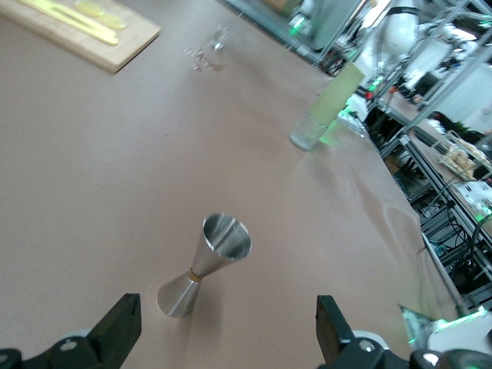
side shift to align with the jigger near (206,264)	2.6 cm left
remaining gripper advance to the jigger near (206,264)	9.1 cm
